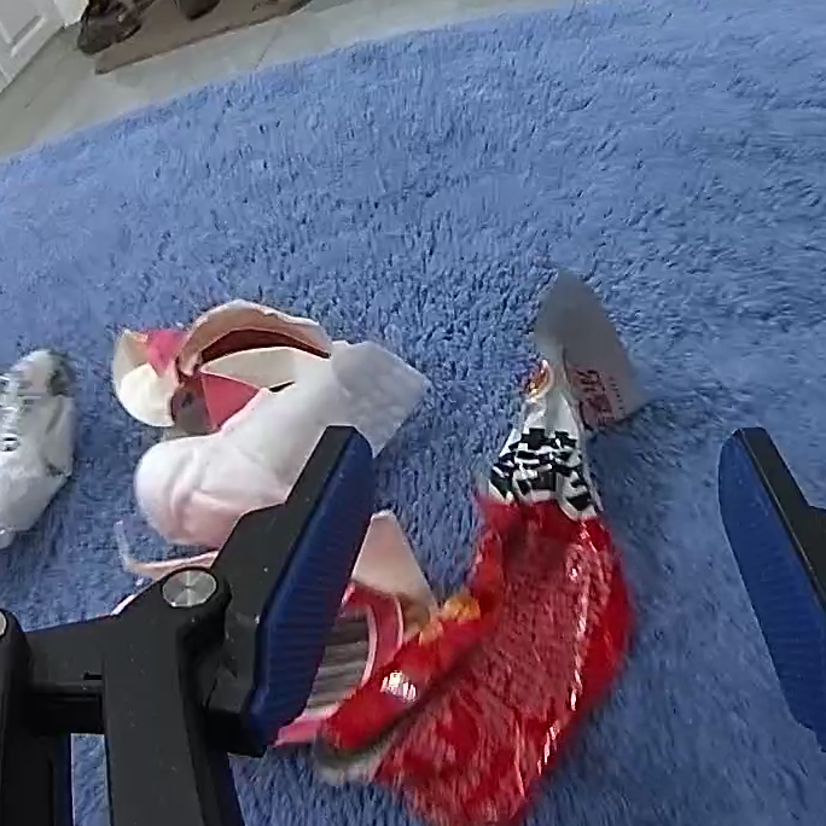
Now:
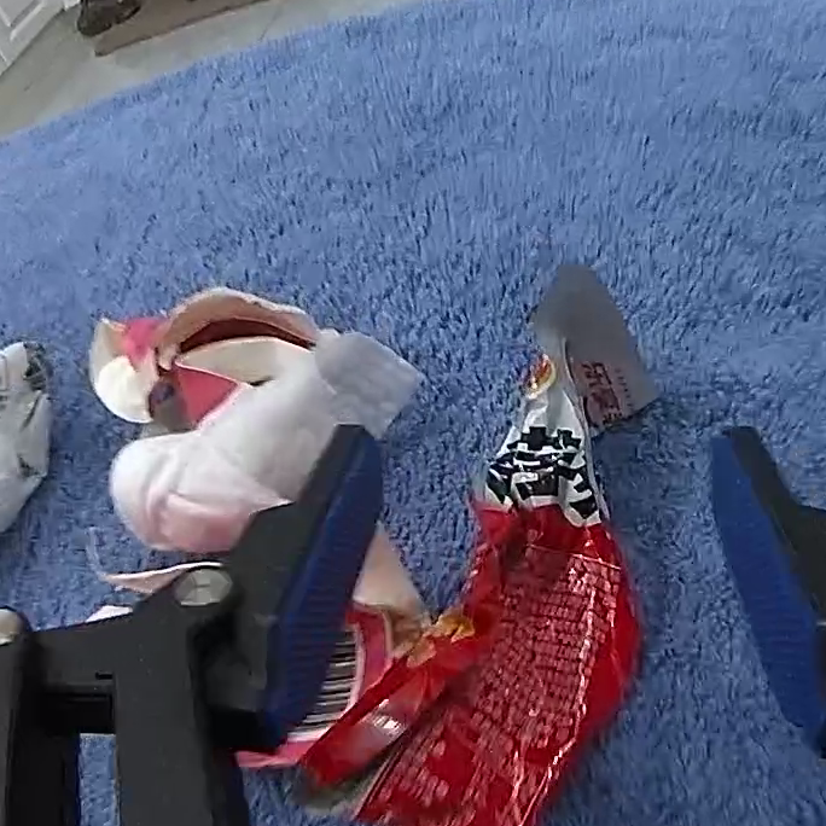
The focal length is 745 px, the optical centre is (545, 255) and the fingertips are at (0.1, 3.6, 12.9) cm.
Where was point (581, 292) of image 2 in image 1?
[576, 306]
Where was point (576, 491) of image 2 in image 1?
[572, 487]
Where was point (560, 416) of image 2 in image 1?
[558, 418]
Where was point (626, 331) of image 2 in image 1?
[618, 341]
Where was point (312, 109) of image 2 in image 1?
[320, 132]
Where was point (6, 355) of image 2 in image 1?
[32, 361]
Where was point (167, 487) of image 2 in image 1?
[190, 485]
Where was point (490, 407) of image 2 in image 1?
[492, 412]
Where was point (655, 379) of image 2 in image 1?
[645, 386]
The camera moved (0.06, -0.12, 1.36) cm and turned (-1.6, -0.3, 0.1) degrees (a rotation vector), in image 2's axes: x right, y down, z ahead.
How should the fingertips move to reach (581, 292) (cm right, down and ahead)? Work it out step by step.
Same point in image 1: (576, 306)
Lens distortion: small
Corrected for the turn = (576, 306) rotated by (1.6, 0.3, -0.1) degrees = (580, 285)
Parallax in y = 285 - 292 = -7 px, too small to triangulate
Depth ≈ 15.2 cm
Right of the camera = (x - centre x) × depth / focal length = (581 - 545) × 15.2 / 745 = 0.7 cm
Down from the camera = (y - centre y) × depth / focal length = (292 - 255) × 15.2 / 745 = 0.8 cm
Offset = (right, down, depth) - fingertips = (0.7, 0.8, 15.2) - (0.1, 3.6, 12.9) = (0.6, -2.8, 2.3) cm
Between the fingers? no
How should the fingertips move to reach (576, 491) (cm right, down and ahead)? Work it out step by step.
Same point in image 1: (572, 487)
Lens distortion: small
Corrected for the turn = (572, 487) rotated by (1.6, 0.3, -0.1) degrees = (576, 464)
Parallax in y = 464 - 491 = -27 px
Pixels from centre = 464 - 255 = 209 px
Depth = (focal length × move down - pixels from centre × move ahead) / parallax = (745 × (-0.12) - 209 × 1.36) / (-27) = (-89.4 - 284.24) / (-27) = -373.64 / (-27) = 13.8 cm
Right of the camera = (x - centre x) × depth / focal length = (576 - 545) × 13.8 / 745 = 0.6 cm
Down from the camera = (y - centre y) × depth / focal length = (491 - 255) × 13.8 / 745 = 4.4 cm
Offset = (right, down, depth) - fingertips = (0.6, 4.4, 13.8) - (0.1, 3.6, 12.9) = (0.5, 0.8, 0.9) cm
Between the fingers? maybe
